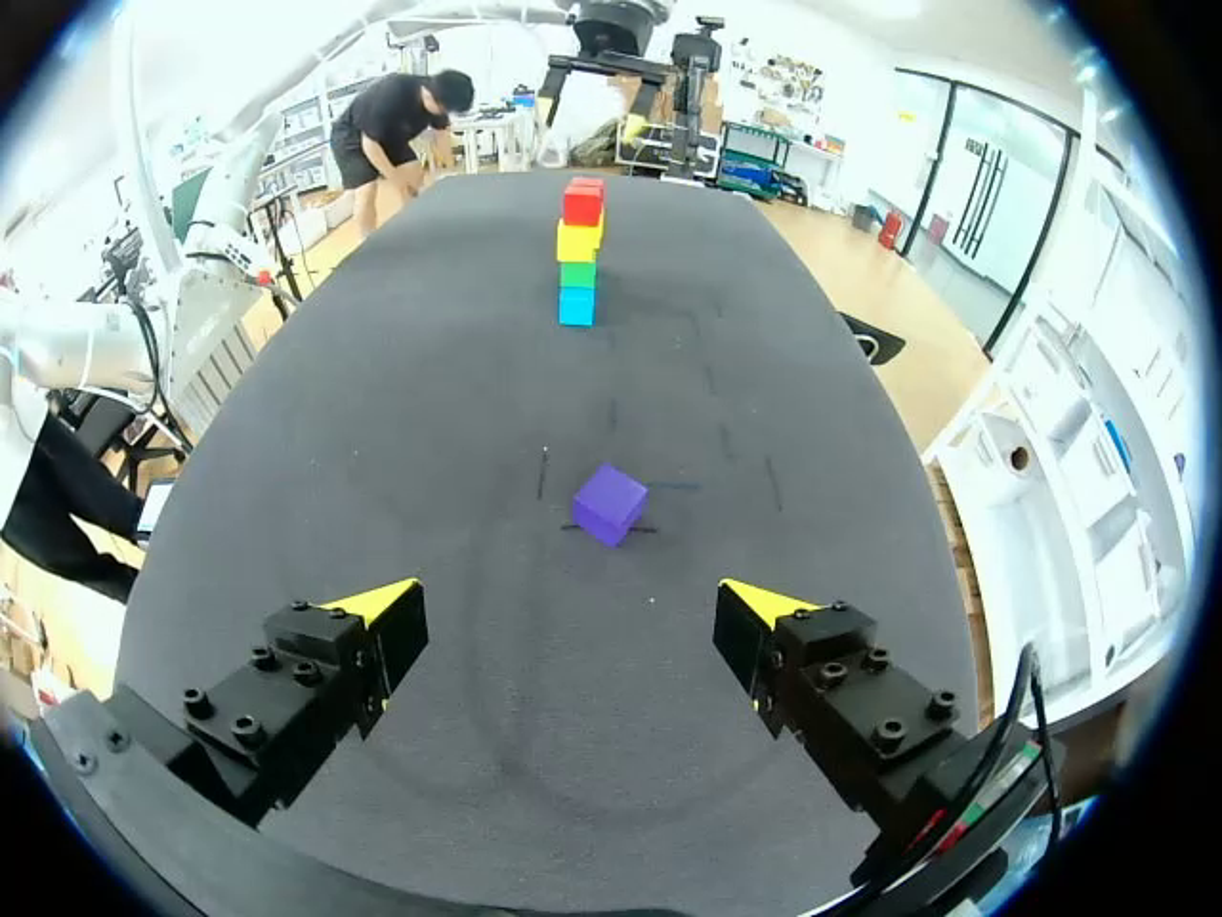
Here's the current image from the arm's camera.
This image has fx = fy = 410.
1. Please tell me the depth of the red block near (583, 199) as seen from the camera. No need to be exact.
About 29 cm.
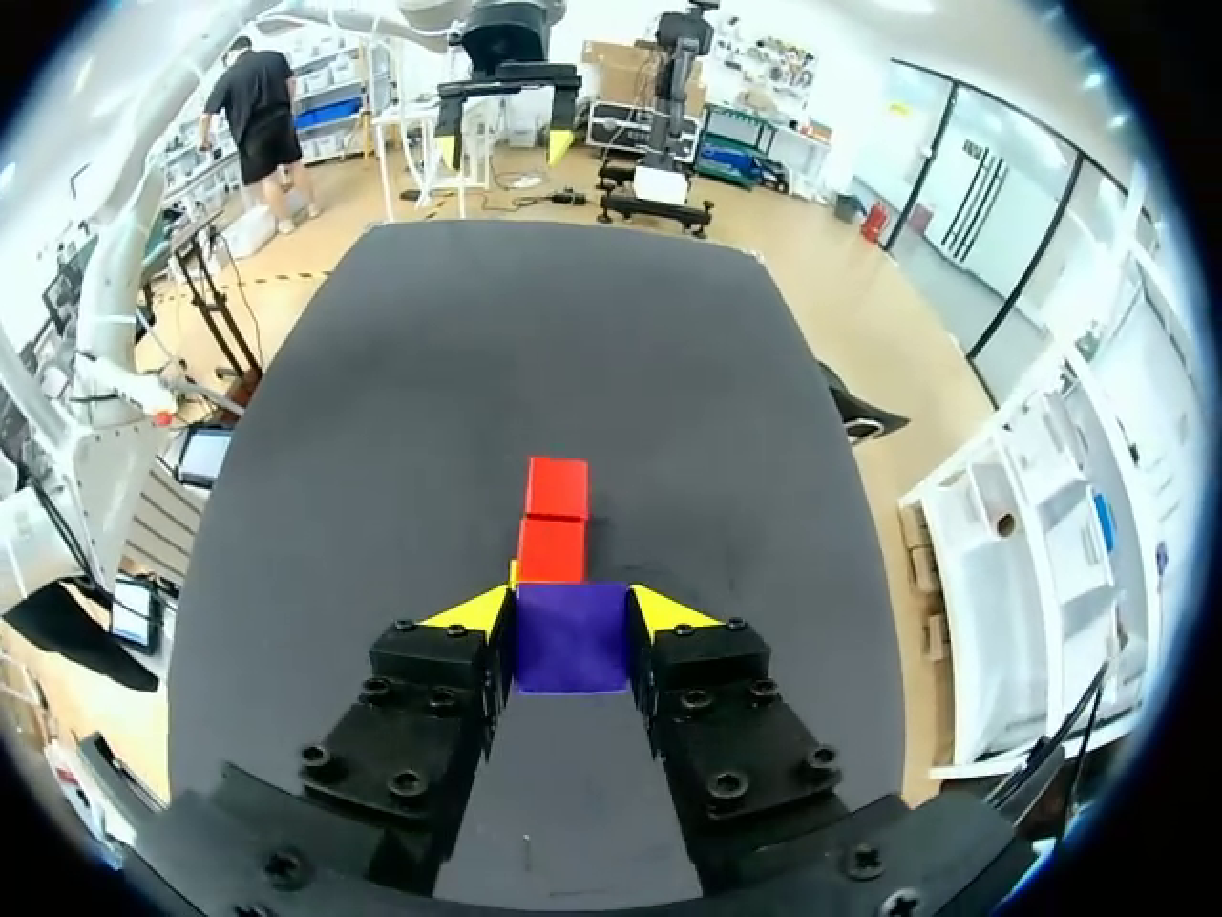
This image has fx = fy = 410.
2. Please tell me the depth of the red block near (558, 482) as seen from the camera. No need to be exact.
About 19 cm.
